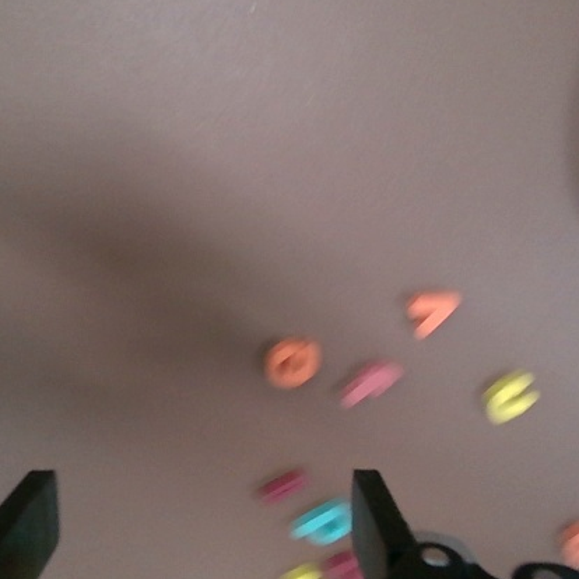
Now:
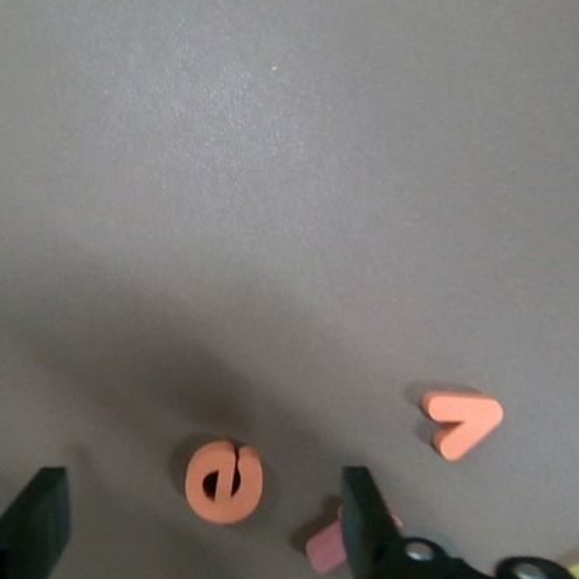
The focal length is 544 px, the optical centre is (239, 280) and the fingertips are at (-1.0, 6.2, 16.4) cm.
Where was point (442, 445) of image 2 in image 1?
[416, 331]
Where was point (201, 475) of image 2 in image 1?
[276, 363]
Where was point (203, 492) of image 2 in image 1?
[277, 372]
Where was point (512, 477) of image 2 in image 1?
[459, 343]
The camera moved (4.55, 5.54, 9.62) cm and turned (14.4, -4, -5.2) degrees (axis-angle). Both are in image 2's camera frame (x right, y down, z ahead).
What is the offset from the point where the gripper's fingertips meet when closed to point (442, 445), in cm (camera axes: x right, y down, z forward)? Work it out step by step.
Match in image 1: (416, 331)
Lens distortion: small
With the camera's turn undone = (416, 331) rotated by (-14.4, 4, 5.2) degrees = (459, 498)
Shift in y = 498 − 445 = 53 px
Pixels from centre = 498 − 280 = 218 px
Depth = (focal length × move down − pixels from centre × move ahead) / shift = (544 × 5.54 − 218 × 9.62) / 53 = (3013.76 − 2097.16) / 53 = 916.6 / 53 = 17.3 cm
Right of the camera = (x − centre x) × depth / focal length = (442 − 239) × 17.3 / 544 = 6.5 cm
Down from the camera = (y − centre y) × depth / focal length = (445 − 280) × 17.3 / 544 = 5.2 cm
From the fingertips = (right, down, depth) − fingertips = (6.5, 5.2, 17.3) − (-1.0, 6.2, 16.4) = (7.5, -1.0, 0.9) cm
Would the fingertips close on that exact spot? no
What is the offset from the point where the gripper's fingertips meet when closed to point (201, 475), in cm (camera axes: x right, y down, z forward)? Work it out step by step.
Match in image 1: (276, 363)
Lens distortion: small
With the camera's turn undone = (276, 363) rotated by (-14.4, 4, 5.2) degrees = (304, 518)
Shift in x = 304 − 201 = 103 px
Pixels from centre = 304 − 239 = 65 px
Depth = (focal length × move right − pixels from centre × move ahead) / shift = (544 × 4.55 − 65 × 9.62) / 103 = (2475.2 − 625.3) / 103 = 1849.9 / 103 = 18.0 cm
Right of the camera = (x − centre x) × depth / focal length = (201 − 239) × 18.0 / 544 = -1.3 cm
Down from the camera = (y − centre y) × depth / focal length = (475 − 280) × 18.0 / 544 = 6.5 cm
From the fingertips = (right, down, depth) − fingertips = (-1.3, 6.5, 18.0) − (-1.0, 6.2, 16.4) = (-0.3, 0.3, 1.6) cm
Would the fingertips close on that exact spot? no
